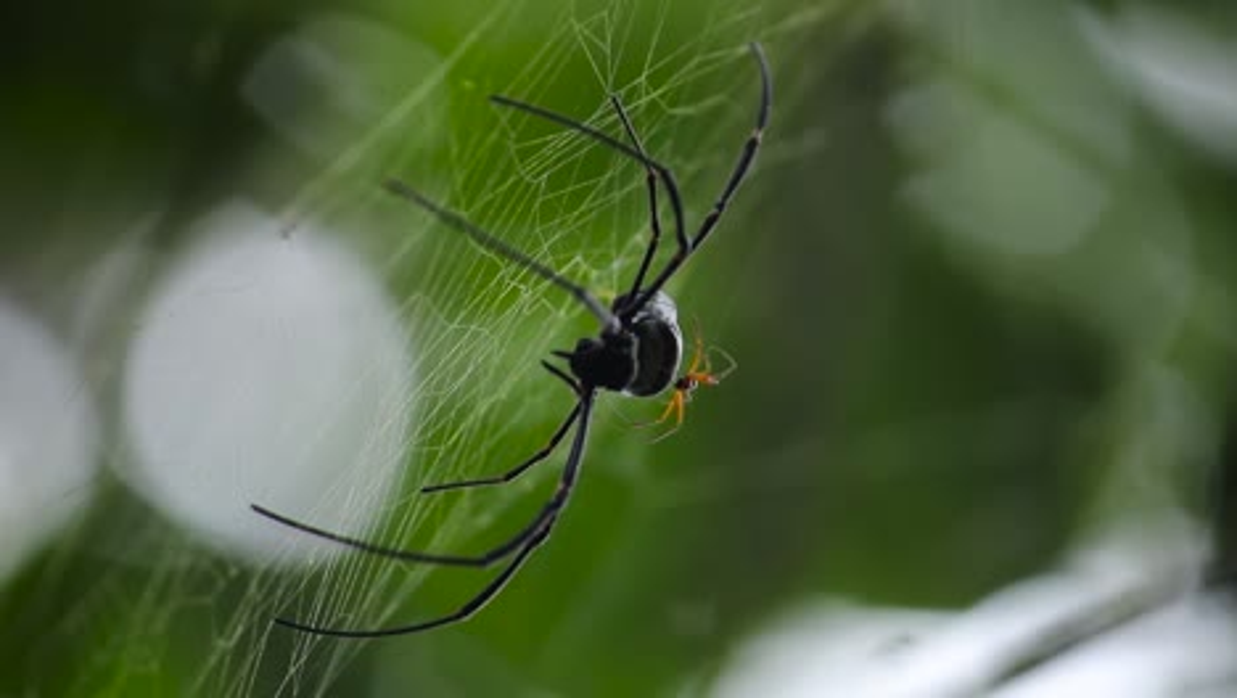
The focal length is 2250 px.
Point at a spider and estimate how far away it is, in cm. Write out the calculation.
Pixel: (590, 366)
Opposite edges: (389, 635), (759, 48)
Size in the image = √((759 − 389)² + (635 − 48)²) = 694 px
Actual size ≈ 11.5 cm
Depth = focal length × actual size / size in the image = 2250 × 11.5 / 694 = 37.3 cm
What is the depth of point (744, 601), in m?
0.489
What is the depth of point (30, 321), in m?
0.455
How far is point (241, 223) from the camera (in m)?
0.446
